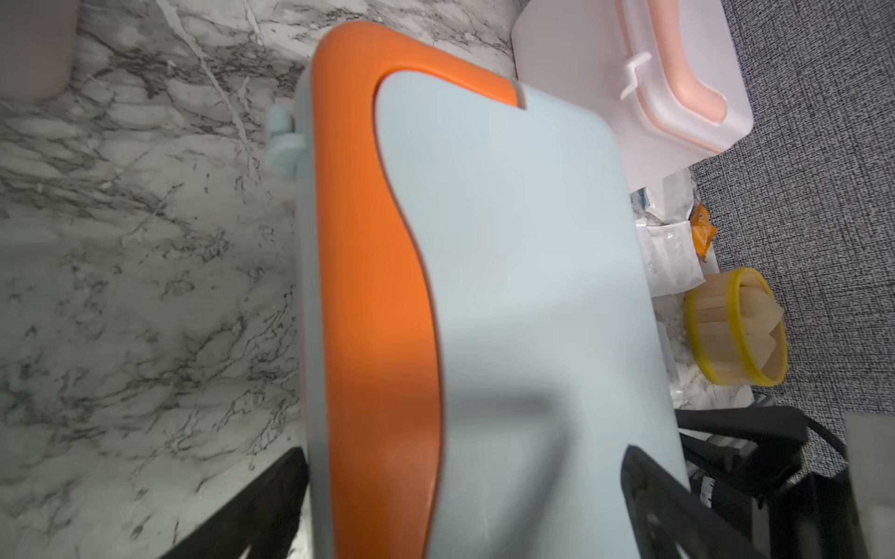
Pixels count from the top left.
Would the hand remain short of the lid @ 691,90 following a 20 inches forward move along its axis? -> no
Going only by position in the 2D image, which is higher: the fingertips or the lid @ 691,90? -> the lid @ 691,90
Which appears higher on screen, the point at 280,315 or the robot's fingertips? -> the point at 280,315
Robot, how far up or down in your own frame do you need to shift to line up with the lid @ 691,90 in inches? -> up: 4.1 inches
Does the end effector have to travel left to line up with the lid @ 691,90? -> no
